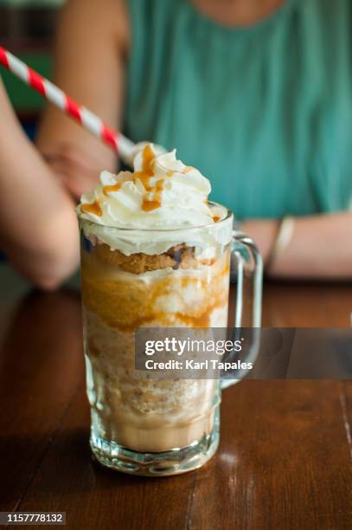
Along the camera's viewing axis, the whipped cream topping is 22.0 inches out.
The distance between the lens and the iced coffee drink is 21.9 inches.
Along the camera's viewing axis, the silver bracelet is 36.6 inches out.
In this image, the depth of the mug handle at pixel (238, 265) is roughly 24.6 inches.
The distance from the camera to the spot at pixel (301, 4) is 42.9 inches.
